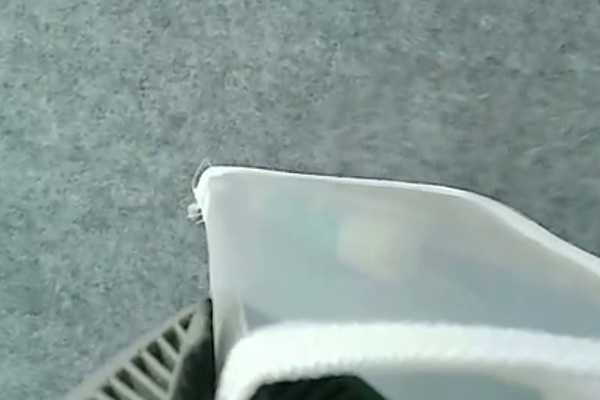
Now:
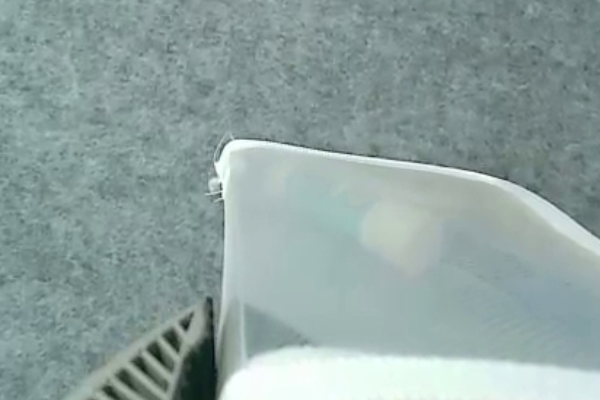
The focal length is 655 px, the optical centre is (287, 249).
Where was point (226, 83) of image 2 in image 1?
[199, 114]
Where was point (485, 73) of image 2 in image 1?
[445, 86]
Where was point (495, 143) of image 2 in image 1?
[460, 152]
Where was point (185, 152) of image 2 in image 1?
[163, 181]
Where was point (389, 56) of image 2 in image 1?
[353, 76]
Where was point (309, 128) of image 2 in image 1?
[281, 151]
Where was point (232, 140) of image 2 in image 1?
[209, 166]
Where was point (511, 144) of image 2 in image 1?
[475, 152]
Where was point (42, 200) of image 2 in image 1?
[29, 236]
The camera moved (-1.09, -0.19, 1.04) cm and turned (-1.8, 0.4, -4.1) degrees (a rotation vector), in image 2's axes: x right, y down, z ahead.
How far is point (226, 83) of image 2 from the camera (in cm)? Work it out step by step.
Match in image 1: (199, 114)
Lens distortion: small
With the camera's turn undone = (199, 114) rotated by (1.8, -0.4, 4.1) degrees = (204, 86)
Shift in x = 204 - 226 = -22 px
Pixels from centre = 204 - 287 = -83 px
Depth = (focal length * move right - pixels from centre * move ahead) / shift = (655 * (-1.09) - (-83) * 1.04) / (-22) = (-713.95 - (-86.32)) / (-22) = -627.63 / (-22) = 28.5 cm
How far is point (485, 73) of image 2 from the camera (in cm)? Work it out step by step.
Match in image 1: (445, 86)
Lens distortion: small
With the camera's turn undone = (445, 86) rotated by (1.8, -0.4, 4.1) degrees = (453, 76)
Shift in x = 453 - 485 = -32 px
Pixels from centre = 453 - 287 = 166 px
Depth = (focal length * move right - pixels from centre * move ahead) / shift = (655 * (-1.09) - 166 * 1.04) / (-32) = (-713.95 - 172.64) / (-32) = -886.59 / (-32) = 27.7 cm
